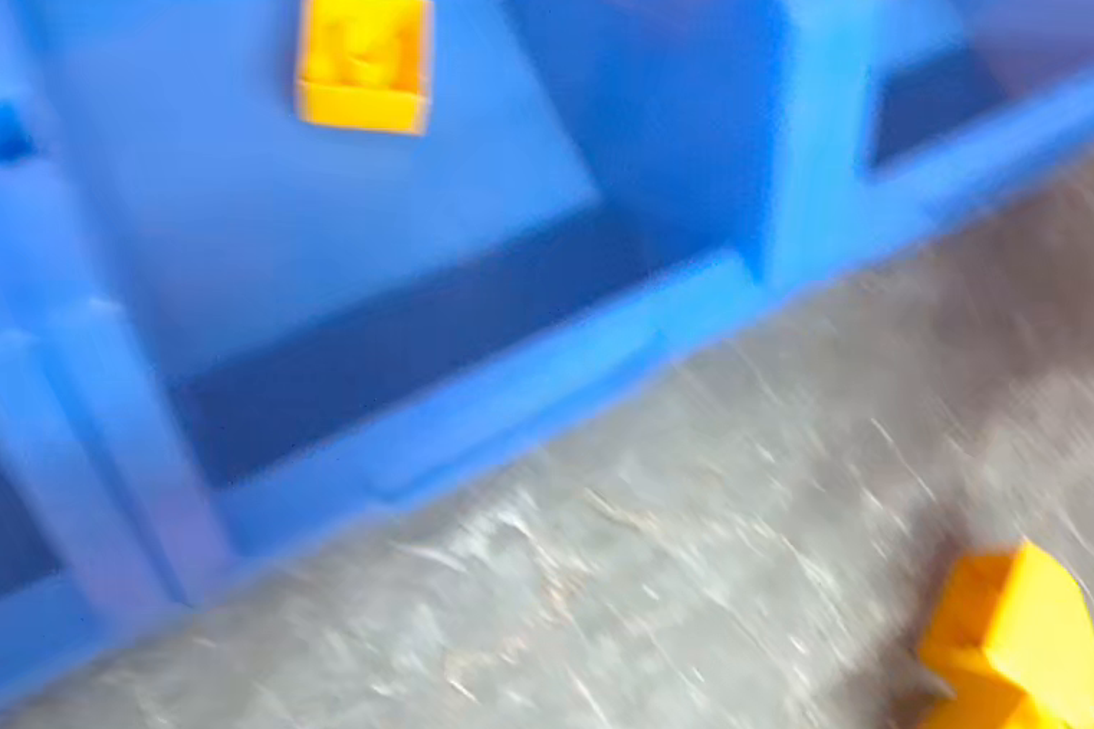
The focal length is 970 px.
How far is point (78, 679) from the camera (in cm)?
22.4
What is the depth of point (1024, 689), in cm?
23.6
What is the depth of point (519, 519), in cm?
25.7
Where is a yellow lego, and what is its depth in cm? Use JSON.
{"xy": [364, 55], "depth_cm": 27.3}
